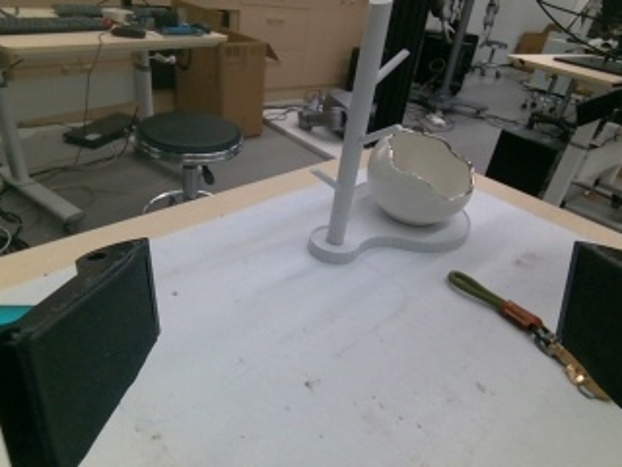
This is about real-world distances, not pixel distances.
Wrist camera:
Between the spot at pixel 467,312 and the spot at pixel 61,199, the distance is 1.545 m.
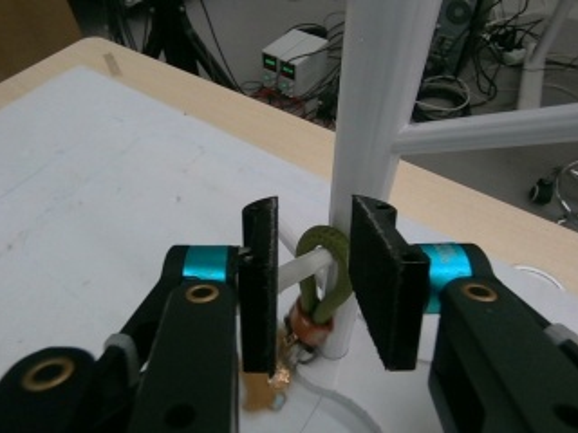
Between the spot at pixel 154,240 and the spot at pixel 214,258, the distance is 0.255 m.
